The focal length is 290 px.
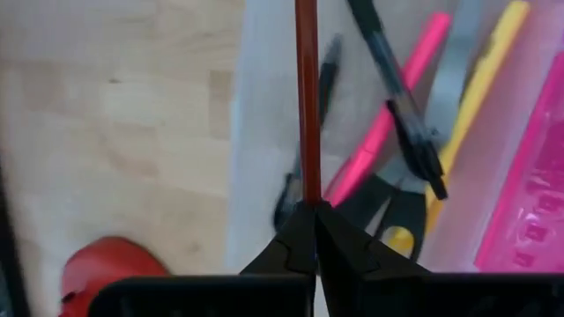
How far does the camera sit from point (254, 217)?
20.7cm

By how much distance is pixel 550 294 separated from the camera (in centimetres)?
3.5

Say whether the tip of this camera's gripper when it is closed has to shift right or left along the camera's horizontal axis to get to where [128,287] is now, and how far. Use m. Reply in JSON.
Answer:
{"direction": "left", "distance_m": 0.029}

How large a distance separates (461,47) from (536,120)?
4.8cm

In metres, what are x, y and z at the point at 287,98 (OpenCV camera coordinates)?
(0.002, -0.040, 0.179)

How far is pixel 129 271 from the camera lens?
244 millimetres

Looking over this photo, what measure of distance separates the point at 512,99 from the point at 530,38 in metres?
0.03

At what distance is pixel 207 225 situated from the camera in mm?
228

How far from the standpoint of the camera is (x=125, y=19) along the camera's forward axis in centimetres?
21.2

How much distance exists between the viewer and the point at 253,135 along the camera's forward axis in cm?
19.3

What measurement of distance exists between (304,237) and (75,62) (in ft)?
0.89

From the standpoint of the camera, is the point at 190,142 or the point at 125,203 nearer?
the point at 190,142

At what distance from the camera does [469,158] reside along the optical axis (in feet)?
0.47

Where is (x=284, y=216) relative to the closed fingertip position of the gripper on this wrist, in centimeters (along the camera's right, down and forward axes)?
(-1.0, 1.9, 8.8)

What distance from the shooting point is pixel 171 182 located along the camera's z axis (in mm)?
233

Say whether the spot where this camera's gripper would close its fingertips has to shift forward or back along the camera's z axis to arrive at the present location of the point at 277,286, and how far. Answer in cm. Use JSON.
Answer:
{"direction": "back", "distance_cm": 7.5}

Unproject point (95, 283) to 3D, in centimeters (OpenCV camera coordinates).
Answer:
(-17.3, 11.1, 25.8)

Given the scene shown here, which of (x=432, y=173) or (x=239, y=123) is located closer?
(x=432, y=173)

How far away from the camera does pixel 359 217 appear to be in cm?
15.9

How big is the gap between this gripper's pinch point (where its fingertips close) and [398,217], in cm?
6.9

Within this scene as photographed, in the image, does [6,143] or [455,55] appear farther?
[6,143]

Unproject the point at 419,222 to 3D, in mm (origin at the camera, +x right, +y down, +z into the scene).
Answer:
(72, 32, 151)

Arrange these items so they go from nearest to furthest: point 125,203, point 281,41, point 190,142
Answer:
point 281,41
point 190,142
point 125,203

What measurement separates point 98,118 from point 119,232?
0.355ft

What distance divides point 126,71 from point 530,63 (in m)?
0.26

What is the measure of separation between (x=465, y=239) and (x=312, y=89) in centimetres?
12.5

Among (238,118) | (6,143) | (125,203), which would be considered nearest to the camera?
(238,118)
